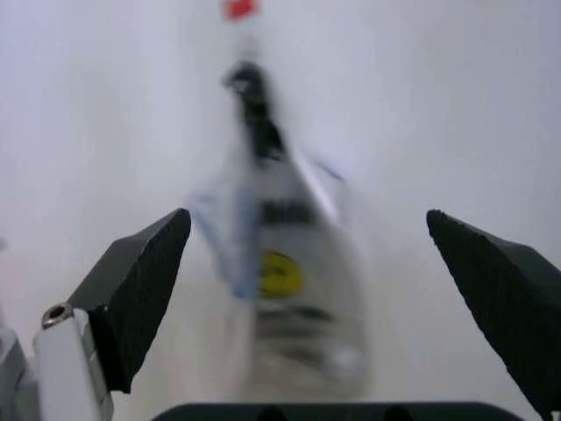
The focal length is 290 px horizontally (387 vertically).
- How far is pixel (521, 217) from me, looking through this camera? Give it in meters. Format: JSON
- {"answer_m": 0.397}
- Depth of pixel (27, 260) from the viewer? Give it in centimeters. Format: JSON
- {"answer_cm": 65.2}
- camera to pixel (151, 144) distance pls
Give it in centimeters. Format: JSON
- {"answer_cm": 51.7}
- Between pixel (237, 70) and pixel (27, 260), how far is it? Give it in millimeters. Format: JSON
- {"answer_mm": 612}
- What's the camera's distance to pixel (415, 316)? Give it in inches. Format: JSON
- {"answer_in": 18.1}
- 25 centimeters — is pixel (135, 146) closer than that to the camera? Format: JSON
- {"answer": false}
